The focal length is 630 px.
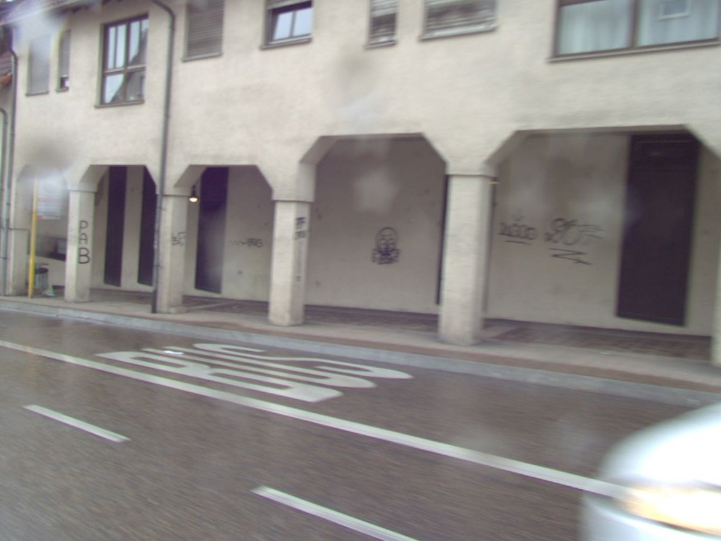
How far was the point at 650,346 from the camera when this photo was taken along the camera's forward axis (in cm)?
939

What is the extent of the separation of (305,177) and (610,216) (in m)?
5.26

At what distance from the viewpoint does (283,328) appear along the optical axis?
11.3 m

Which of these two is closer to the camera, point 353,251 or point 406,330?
point 406,330

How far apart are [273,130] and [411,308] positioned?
15.2 ft

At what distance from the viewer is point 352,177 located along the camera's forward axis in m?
14.0

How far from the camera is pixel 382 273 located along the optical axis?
13.7 m

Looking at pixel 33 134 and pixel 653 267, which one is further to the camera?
pixel 33 134

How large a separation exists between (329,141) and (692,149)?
5809 millimetres

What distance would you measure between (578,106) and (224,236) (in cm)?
1024

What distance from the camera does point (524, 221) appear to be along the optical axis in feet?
39.2

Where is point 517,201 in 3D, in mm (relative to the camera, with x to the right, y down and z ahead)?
(2875, -1254, 11994)

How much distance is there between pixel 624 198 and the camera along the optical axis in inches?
433

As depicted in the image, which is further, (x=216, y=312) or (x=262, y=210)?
(x=262, y=210)

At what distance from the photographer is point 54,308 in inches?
589

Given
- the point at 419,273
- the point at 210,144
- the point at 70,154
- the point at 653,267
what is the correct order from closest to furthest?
the point at 653,267 < the point at 210,144 < the point at 419,273 < the point at 70,154

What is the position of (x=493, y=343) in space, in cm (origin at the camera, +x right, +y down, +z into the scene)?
(197, 105, 979)

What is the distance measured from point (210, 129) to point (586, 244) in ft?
24.0

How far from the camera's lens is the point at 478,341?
9552mm

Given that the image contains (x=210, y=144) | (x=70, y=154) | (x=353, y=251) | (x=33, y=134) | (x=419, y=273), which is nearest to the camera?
(x=210, y=144)

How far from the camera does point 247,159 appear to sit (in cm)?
1170

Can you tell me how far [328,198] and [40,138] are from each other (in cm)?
825

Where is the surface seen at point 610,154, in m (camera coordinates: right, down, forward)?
(4.20, -1.92, 11.08)
